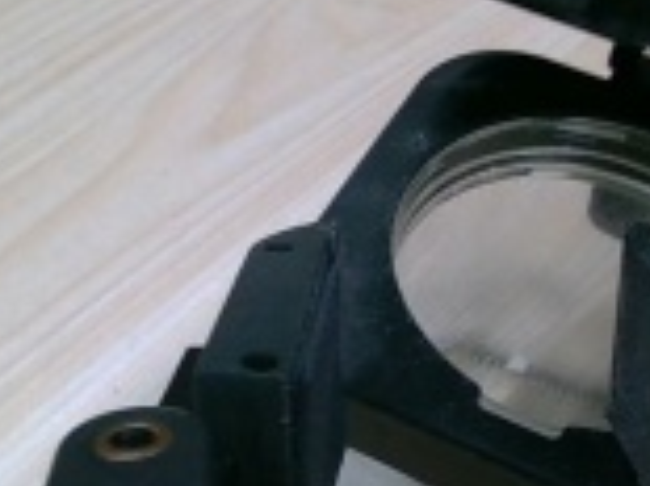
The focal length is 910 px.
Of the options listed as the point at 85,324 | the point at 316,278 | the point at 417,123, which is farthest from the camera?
the point at 85,324

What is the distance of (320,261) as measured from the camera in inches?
3.77

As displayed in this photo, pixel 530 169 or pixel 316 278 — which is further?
pixel 530 169

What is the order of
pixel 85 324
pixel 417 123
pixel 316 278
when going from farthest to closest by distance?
pixel 85 324 → pixel 417 123 → pixel 316 278

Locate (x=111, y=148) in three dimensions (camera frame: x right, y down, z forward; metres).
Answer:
(-0.057, -0.025, 0.256)

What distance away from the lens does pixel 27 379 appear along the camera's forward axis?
20.9 cm

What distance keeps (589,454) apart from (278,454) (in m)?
0.036

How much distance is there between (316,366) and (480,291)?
0.147m

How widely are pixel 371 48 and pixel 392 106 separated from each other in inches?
1.05

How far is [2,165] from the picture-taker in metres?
0.252

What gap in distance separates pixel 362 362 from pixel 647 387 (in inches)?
1.20

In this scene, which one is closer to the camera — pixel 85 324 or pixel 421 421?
pixel 421 421

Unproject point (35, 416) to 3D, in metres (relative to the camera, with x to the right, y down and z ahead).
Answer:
(-0.062, 0.038, 0.202)

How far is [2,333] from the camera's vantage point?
0.713 ft

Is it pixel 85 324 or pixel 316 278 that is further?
pixel 85 324

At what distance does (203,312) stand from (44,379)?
38 millimetres

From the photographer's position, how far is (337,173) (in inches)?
9.86

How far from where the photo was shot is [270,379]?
0.076 metres

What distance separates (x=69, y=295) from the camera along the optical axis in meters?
0.224

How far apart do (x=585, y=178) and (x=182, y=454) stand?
100mm

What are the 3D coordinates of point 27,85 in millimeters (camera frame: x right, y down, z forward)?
(-84, -44, 273)

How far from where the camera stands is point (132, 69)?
0.278 meters

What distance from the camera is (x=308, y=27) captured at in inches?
11.47
